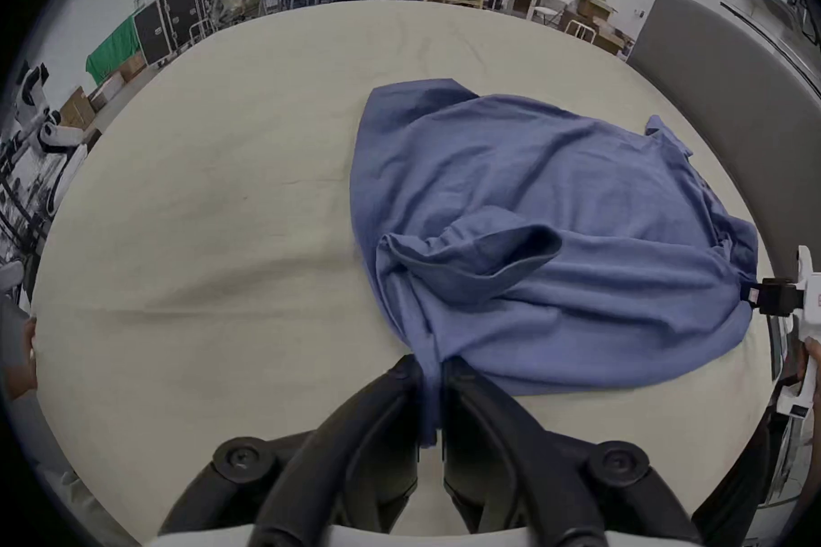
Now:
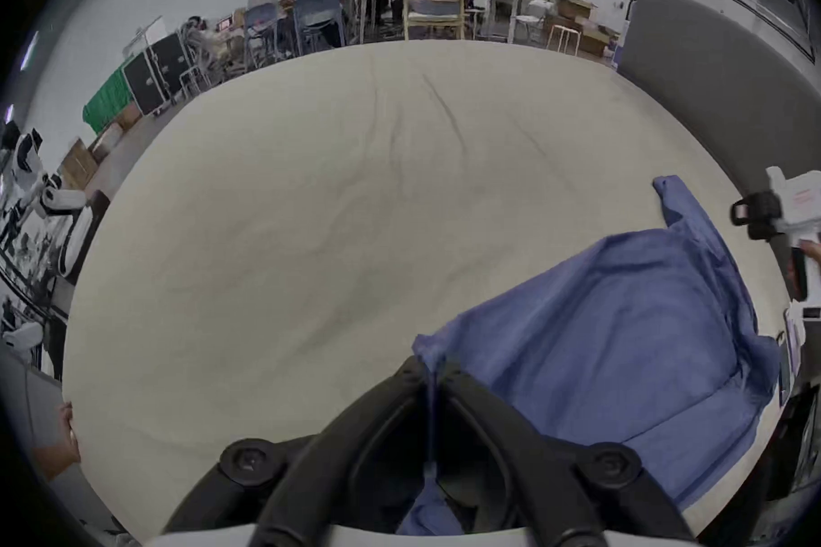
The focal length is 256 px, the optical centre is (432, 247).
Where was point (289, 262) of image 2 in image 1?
[316, 120]
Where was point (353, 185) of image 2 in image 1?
[388, 76]
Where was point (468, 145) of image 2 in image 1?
[495, 69]
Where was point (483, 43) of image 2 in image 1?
[503, 15]
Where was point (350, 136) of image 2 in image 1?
[382, 49]
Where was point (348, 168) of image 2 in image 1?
[382, 66]
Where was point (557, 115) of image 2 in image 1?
[571, 71]
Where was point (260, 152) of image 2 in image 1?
[287, 56]
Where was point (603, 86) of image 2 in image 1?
[612, 68]
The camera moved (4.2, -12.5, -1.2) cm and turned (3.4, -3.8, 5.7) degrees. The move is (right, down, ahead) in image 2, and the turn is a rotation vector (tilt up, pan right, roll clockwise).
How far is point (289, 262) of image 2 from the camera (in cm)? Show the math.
Match in image 1: (316, 120)
Lens distortion: too large to triangulate
Depth ~ 25.8 cm
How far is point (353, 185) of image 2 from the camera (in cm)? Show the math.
Match in image 1: (388, 76)
Lens distortion: too large to triangulate
Depth ~ 32.3 cm
